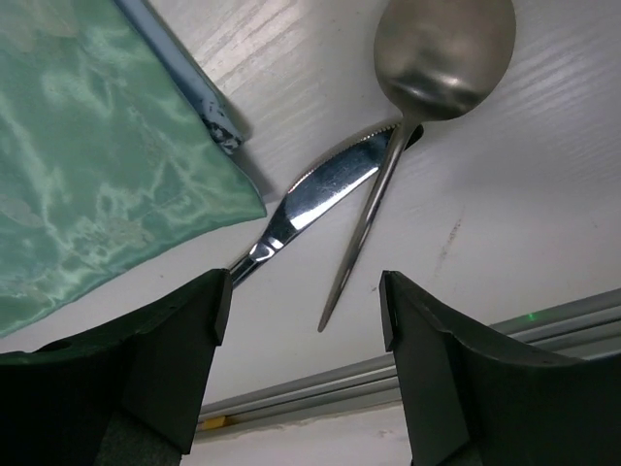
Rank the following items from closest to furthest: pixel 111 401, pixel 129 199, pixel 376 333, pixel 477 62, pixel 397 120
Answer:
pixel 111 401
pixel 477 62
pixel 397 120
pixel 129 199
pixel 376 333

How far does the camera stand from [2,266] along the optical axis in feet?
0.858

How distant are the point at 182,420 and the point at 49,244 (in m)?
0.196

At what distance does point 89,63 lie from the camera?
16.7 centimetres

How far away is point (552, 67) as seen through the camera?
0.470 feet

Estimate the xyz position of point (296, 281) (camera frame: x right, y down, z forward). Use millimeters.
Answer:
(-14, 31, 236)

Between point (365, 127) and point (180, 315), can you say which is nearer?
point (180, 315)

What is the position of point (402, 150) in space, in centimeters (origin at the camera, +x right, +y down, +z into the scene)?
(3.7, -3.5, 16.9)

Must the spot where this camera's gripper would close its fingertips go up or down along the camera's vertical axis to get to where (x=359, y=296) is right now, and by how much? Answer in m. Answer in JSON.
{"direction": "down", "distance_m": 0.022}

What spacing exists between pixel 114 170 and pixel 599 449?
0.218m

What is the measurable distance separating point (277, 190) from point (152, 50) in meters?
0.083

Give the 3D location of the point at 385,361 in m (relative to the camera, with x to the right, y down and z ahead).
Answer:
(0.048, 0.095, 0.274)

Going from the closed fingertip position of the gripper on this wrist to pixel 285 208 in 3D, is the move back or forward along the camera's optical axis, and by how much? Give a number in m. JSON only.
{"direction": "forward", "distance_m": 0.051}

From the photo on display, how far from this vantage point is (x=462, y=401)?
0.069 meters

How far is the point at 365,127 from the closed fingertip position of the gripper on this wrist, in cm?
7.3

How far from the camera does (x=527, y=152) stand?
16.5 centimetres

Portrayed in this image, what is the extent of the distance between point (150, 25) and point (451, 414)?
17.3 cm

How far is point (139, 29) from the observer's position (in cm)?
15.6

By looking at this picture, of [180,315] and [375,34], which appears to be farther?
[375,34]

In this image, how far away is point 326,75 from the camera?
0.518ft

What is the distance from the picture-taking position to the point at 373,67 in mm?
153

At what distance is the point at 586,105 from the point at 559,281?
0.321ft

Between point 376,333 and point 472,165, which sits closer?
point 472,165

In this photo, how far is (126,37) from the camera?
158mm

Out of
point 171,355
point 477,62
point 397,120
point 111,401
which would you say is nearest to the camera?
point 111,401

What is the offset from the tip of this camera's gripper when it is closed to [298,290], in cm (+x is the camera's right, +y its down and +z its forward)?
(-0.7, 1.9, 9.2)

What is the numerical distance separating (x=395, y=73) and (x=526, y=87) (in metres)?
0.054
